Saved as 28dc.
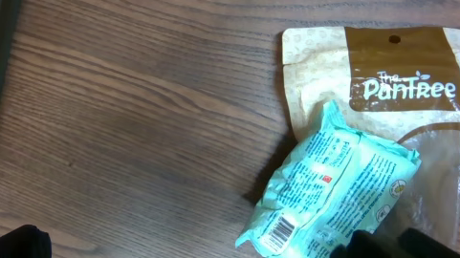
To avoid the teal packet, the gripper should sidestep left.
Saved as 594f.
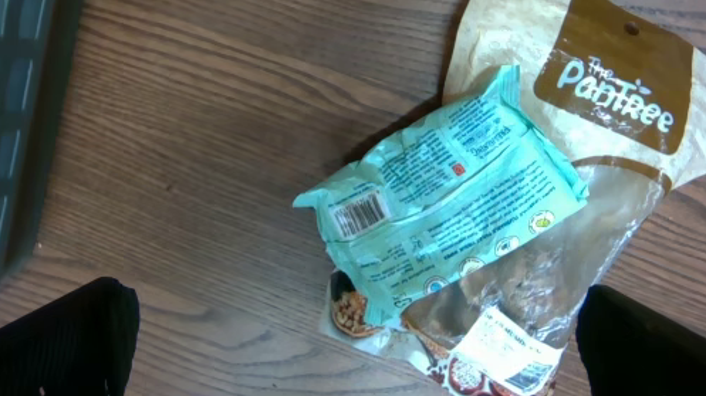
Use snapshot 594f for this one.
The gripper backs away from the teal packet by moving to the left.
